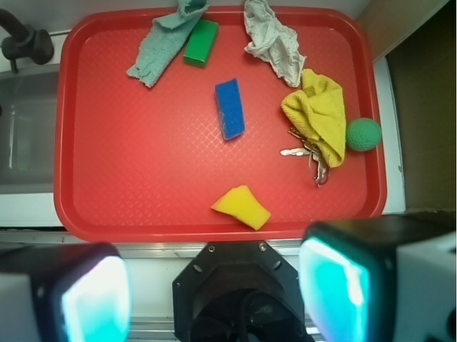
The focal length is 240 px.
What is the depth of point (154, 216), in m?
0.281
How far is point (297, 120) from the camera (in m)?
0.276
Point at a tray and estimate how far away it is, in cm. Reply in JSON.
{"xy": [143, 178], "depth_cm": 28.5}
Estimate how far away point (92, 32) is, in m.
0.297
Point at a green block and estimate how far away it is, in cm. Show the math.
Pixel: (201, 43)
Endpoints: (192, 65), (209, 20)
Apparent span = sqrt((209 - 192)^2 + (65 - 20)^2) = 48 px
Actual span: about 6.4 cm
Distance = focal length * actual span / apparent span = 240 * 6.4 / 48 = 32.0 cm
